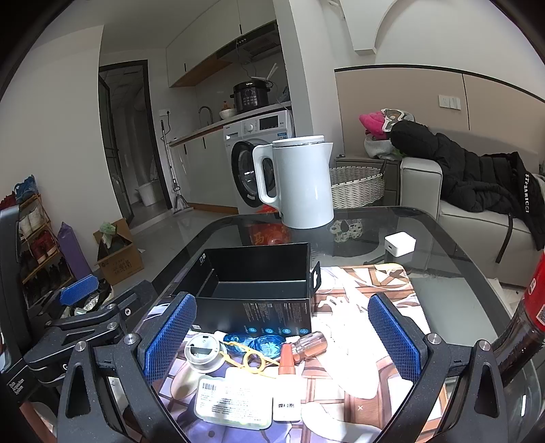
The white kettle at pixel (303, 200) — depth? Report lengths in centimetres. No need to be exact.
~50 centimetres
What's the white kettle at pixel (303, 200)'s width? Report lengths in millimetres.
~193 millimetres
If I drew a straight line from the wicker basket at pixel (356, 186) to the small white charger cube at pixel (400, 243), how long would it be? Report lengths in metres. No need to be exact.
~0.62 metres
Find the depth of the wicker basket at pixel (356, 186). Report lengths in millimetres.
~918 millimetres
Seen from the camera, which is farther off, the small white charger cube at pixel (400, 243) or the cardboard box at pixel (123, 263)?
the cardboard box
